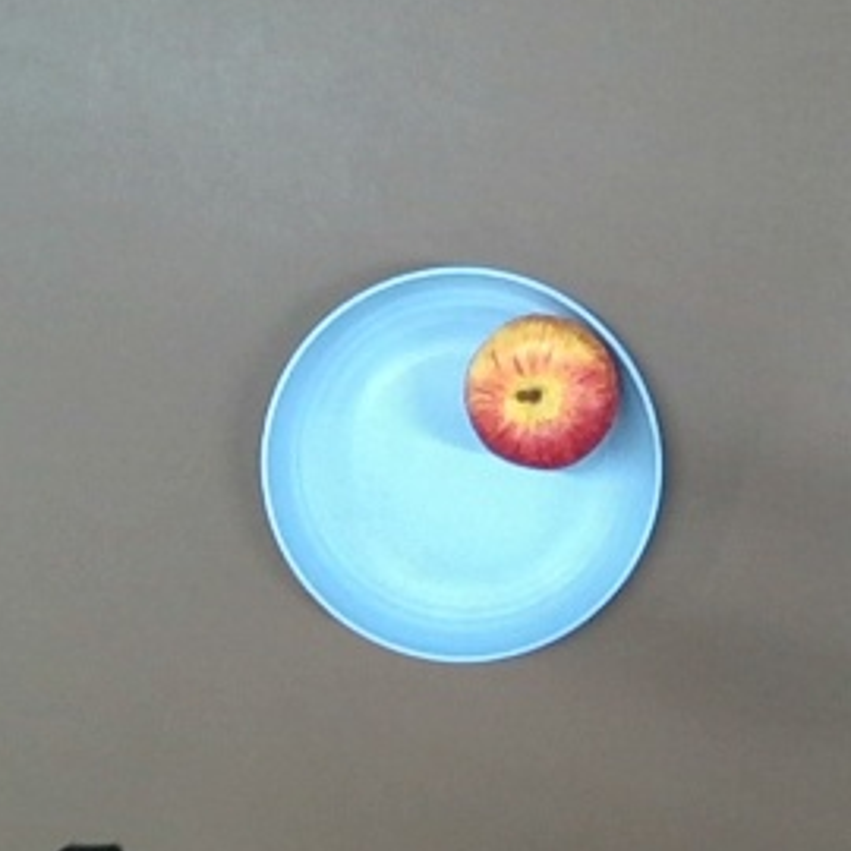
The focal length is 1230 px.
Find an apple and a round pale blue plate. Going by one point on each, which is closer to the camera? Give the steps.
Apple: at (543, 373), depth: about 56.3 cm
Round pale blue plate: at (461, 556), depth: about 63.7 cm
Comparison: 56.3 < 63.7
Closer to the camera: apple
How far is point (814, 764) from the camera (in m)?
0.66
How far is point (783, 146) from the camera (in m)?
0.61
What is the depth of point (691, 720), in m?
0.66
